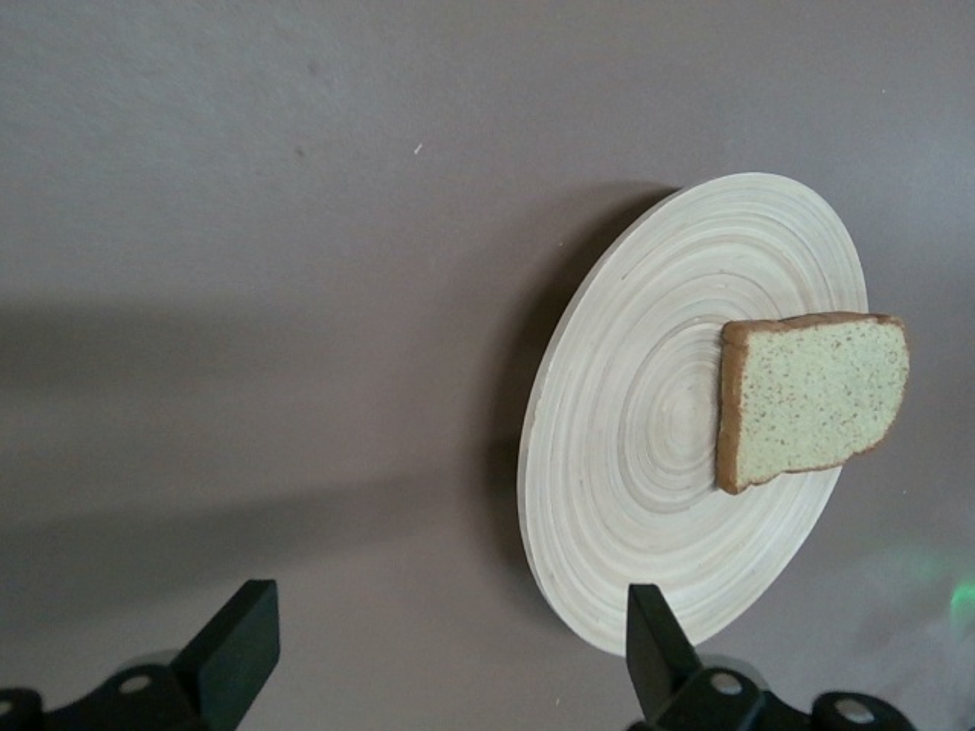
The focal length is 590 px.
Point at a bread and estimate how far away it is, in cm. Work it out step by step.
Pixel: (811, 381)
Edges: (812, 314), (812, 469)
Size in the image = 469 − 314 = 155 px
Real size ≈ 10.9 cm
Depth = focal length × real size / size in the image = 590 × 10.9 / 155 = 41.5 cm
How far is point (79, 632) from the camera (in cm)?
22.7
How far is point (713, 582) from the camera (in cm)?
40.7
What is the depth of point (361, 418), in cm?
26.9
